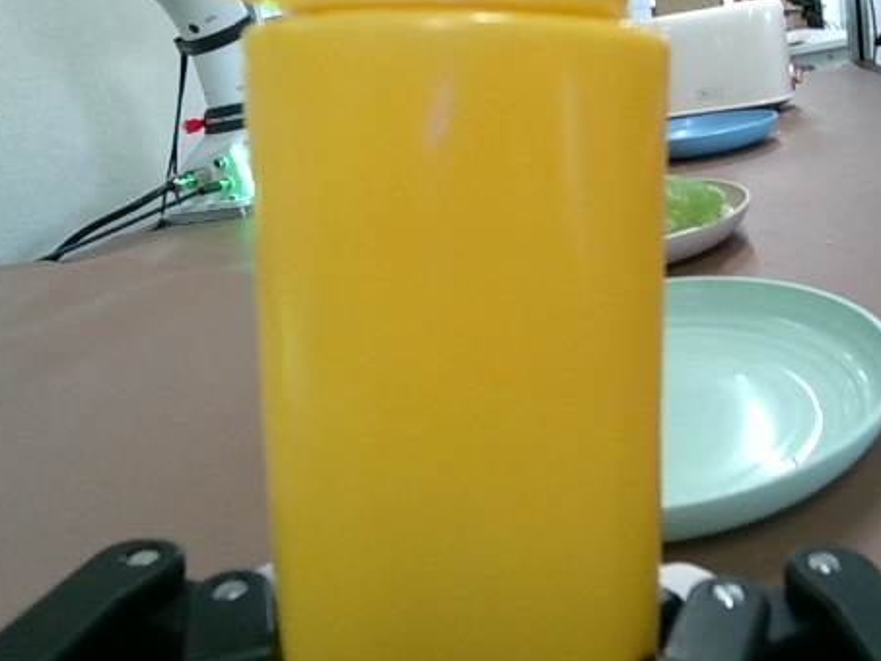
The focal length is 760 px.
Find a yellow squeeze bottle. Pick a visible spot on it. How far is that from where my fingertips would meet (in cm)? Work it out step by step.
Where the fingertips would meet: at (501, 520), depth ≈ 16.4 cm
Yellow squeeze bottle: at (458, 111), depth ≈ 6.9 cm
Forward = object depth - fingertip depth = 6.9 - 16.4 = -9.5 cm
Right of the fingertips ≈ 0.2 cm
Down from the fingertips ≈ -7.2 cm
Total distance = √(forward² + right² + down²) = √((-9.5)² + 0.2² + (-7.2)²) = 11.9 cm
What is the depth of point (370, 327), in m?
0.072
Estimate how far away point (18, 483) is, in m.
0.352
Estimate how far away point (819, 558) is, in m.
0.103
